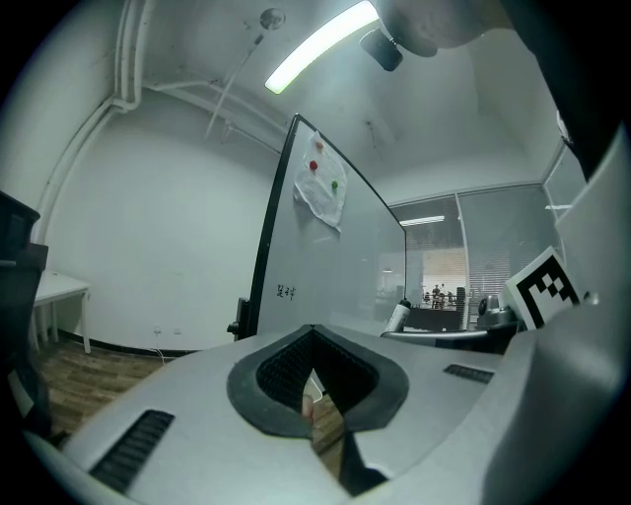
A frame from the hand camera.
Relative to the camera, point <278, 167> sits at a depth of 33.0 cm.
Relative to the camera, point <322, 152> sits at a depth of 45.0 cm.
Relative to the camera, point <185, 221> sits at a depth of 146.8 cm.
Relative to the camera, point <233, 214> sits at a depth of 189.2 cm.
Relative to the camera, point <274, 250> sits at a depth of 30.6 cm.
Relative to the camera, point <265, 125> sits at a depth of 192.6 cm.
